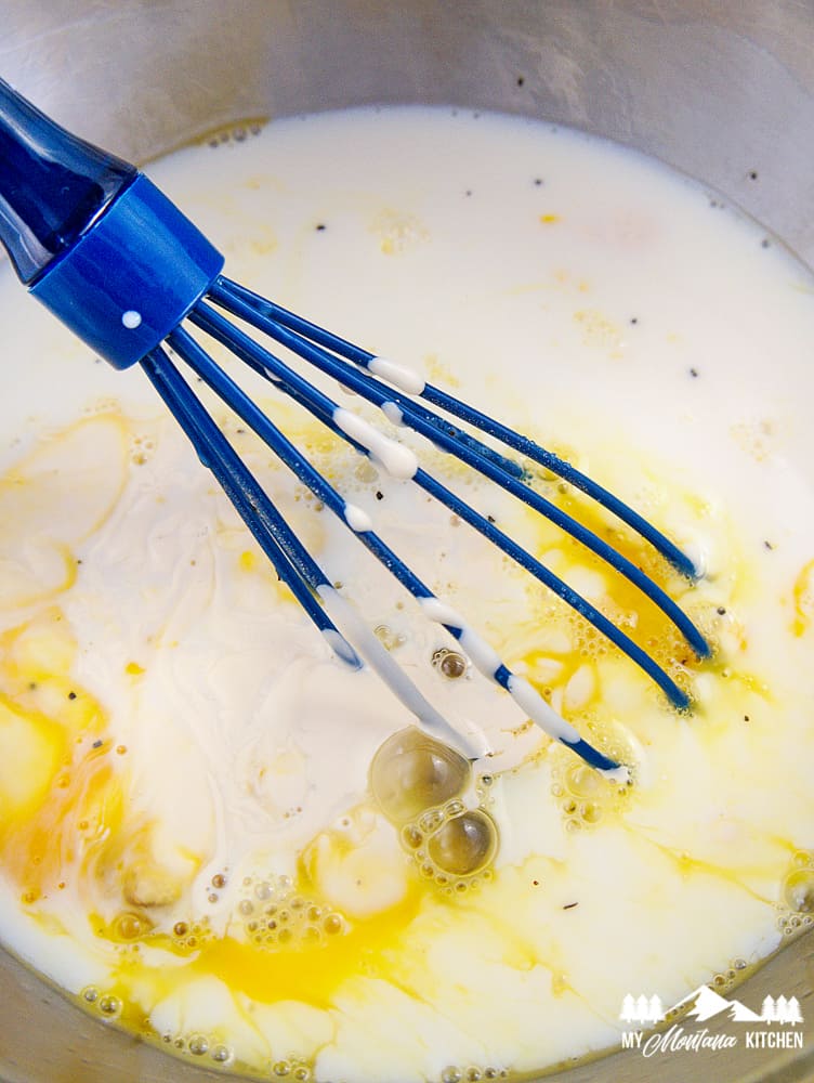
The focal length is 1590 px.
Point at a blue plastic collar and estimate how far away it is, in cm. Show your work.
Location: (130, 275)
Edge pixels: (76, 334), (184, 217)
Size in pixels = √((184 - 76)² + (334 - 217)²) = 159 px
True size ≈ 2.7 cm
Depth = focal length · true size / size in pixels = 1590 · 2.7 / 159 = 27.0 cm
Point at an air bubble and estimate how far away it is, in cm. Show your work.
Location: (416, 774)
Edge pixels: (371, 787), (467, 760)
Size in pixels = √((467 - 371)² + (787 - 760)²) = 100 px
True size ≈ 2.0 cm
Depth = focal length · true size / size in pixels = 1590 · 2.0 / 100 = 31.8 cm
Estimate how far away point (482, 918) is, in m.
0.322
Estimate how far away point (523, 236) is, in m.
0.391
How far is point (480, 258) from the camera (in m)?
0.389
